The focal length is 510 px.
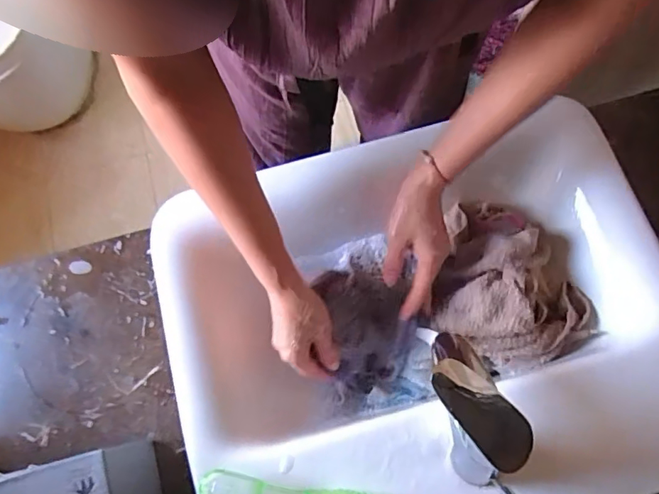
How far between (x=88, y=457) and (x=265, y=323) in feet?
0.73

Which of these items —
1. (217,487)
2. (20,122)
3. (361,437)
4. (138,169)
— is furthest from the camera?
(138,169)

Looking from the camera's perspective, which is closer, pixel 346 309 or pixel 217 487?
pixel 217 487

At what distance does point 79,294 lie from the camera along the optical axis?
0.67 m

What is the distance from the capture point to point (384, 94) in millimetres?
635

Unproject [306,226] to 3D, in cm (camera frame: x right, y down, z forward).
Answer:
(-3.0, -2.7, 65.7)

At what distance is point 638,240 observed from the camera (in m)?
0.56

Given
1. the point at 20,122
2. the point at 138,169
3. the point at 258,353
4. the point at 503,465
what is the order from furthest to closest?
1. the point at 138,169
2. the point at 20,122
3. the point at 258,353
4. the point at 503,465

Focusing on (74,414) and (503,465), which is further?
(74,414)

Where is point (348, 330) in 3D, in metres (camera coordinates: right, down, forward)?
(0.022, 0.096, 0.587)

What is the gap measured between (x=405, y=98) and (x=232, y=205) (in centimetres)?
29.7

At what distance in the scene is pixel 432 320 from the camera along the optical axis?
0.60 metres

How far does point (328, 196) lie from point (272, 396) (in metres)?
0.25

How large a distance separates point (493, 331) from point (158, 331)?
1.327ft

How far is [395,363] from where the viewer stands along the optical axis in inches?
23.64

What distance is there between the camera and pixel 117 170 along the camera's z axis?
1390 mm

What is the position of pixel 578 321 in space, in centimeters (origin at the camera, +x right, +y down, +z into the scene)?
(28.0, 8.3, 57.4)

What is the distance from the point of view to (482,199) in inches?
24.90

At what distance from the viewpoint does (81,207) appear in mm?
1374

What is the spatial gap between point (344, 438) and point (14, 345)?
42.8cm

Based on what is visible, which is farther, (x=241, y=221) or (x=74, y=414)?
(x=74, y=414)

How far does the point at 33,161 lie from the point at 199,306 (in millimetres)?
1121

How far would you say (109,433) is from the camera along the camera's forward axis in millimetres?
611
